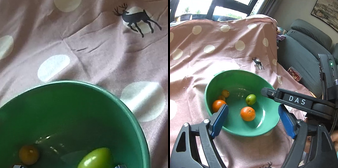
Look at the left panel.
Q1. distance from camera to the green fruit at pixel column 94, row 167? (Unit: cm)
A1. 18.4 cm

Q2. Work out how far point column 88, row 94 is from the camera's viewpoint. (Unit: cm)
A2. 19.6 cm

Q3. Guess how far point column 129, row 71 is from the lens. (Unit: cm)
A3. 29.8 cm

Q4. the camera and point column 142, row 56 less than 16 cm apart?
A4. nope

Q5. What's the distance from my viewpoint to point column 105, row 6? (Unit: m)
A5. 0.399 m

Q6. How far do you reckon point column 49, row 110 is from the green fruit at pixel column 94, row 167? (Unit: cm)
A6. 8.9 cm

